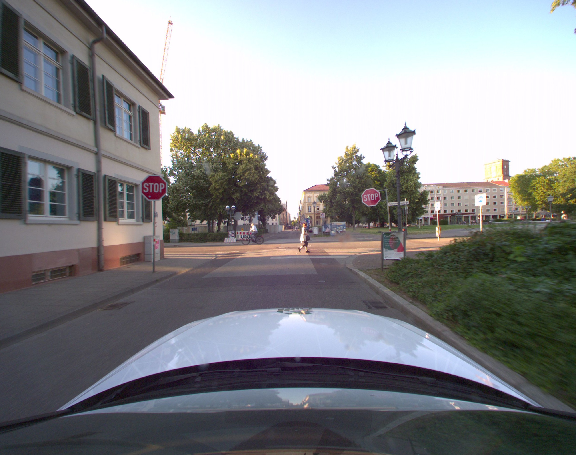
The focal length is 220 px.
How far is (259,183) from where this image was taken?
86.5 feet

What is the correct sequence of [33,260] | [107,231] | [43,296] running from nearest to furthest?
[43,296], [33,260], [107,231]

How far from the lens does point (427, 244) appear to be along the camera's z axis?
14.6 m

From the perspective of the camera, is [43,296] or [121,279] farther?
[121,279]

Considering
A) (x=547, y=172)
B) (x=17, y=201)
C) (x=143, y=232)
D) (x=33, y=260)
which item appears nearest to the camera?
(x=17, y=201)

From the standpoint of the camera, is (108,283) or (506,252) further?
(108,283)

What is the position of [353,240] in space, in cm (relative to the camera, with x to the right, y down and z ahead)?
(586, 130, 2064)

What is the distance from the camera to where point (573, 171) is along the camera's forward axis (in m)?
58.5

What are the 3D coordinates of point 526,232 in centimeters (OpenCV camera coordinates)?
(618, 15, 568)

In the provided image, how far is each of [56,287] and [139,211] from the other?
177 inches

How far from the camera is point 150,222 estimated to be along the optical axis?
9.93 m

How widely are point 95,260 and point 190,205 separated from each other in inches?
879

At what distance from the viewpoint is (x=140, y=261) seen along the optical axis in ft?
30.8

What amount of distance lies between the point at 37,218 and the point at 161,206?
17.4ft

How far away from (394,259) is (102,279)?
8763 millimetres

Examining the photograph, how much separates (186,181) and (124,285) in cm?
2065

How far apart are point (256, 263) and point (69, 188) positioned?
6.47 meters

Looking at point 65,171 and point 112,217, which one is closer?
point 65,171

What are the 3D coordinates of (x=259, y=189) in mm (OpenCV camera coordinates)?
(-3752, -4145, 24869)

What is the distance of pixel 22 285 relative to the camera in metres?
5.28

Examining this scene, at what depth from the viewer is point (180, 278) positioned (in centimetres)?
707

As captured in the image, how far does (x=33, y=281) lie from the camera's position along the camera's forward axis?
5.52 m

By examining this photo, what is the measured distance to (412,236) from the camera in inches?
828
